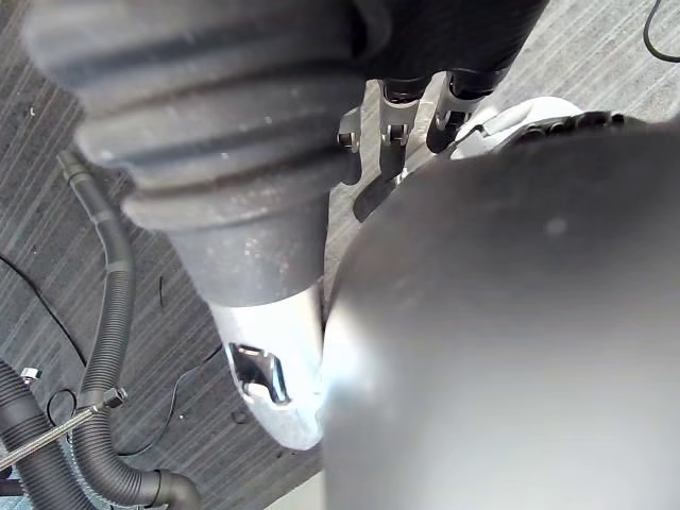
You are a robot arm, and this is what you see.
greater camera distance (the spot at pixel (454, 108), the spot at pixel (75, 215)): spot at pixel (75, 215)
depth reading for the spot at pixel (495, 66) (mm): 107
the spot at pixel (106, 251) z distance from camera (mm): 685
distance between the spot at pixel (439, 198) and the spot at pixel (77, 321) (mm): 979
extra depth of the spot at pixel (77, 321) over the spot at pixel (439, 198) (mm): 716
